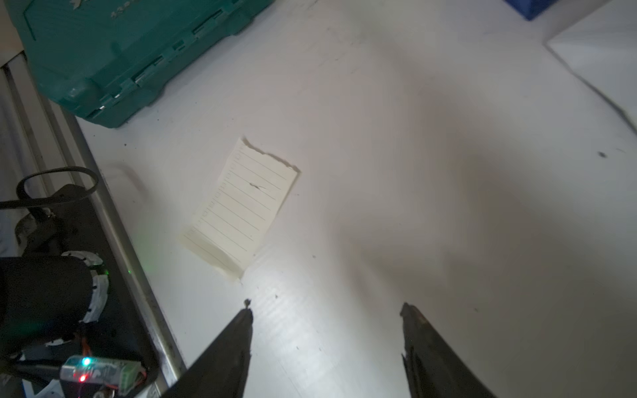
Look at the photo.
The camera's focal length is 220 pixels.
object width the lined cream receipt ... 64 millimeters
